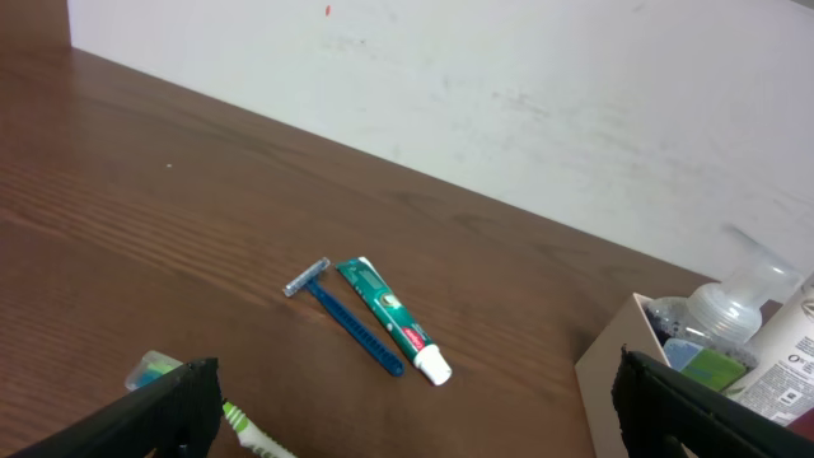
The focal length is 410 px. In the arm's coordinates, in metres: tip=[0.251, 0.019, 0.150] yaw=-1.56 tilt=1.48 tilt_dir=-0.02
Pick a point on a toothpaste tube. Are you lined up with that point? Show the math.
Toothpaste tube: at (422, 351)
Spot straight below the gripper: below the picture
Offset right in the picture ≈ 0.063 m
Offset up in the picture ≈ 0.150 m
Picture right, in the arm's axes = (cos(yaw), sin(yaw)) = (cos(-1.56), sin(-1.56)) = (0.011, -1.000)
Picture up, in the arm's axes = (-sin(yaw), cos(yaw)) = (1.000, 0.011)
Move = offset right × picture right + offset up × picture up = 0.063 × (0.011, -1.000) + 0.150 × (1.000, 0.011) = (0.151, -0.061) m
Target = tip + move = (0.251, 0.019) + (0.151, -0.061) = (0.402, -0.042) m
Distance to move = √(0.151² + (-0.061)²) = 0.163 m
Lined up (within 0.02 m)? 0.163 ≥ 0.02, so no
